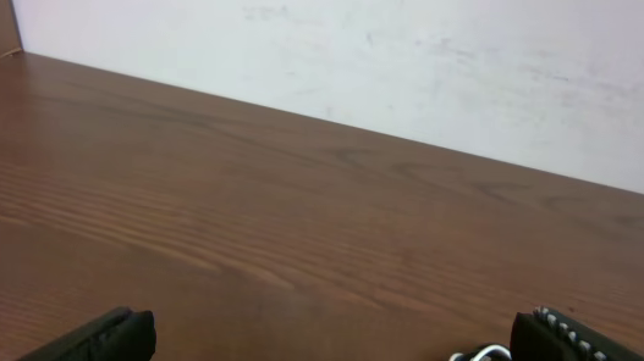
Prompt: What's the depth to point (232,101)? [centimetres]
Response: About 61cm

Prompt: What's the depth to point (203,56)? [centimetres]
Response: About 59cm

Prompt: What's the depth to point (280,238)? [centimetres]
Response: About 37cm

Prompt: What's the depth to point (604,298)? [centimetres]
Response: About 37cm

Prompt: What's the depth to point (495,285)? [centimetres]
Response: About 36cm

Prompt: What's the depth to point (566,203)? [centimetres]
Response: About 52cm

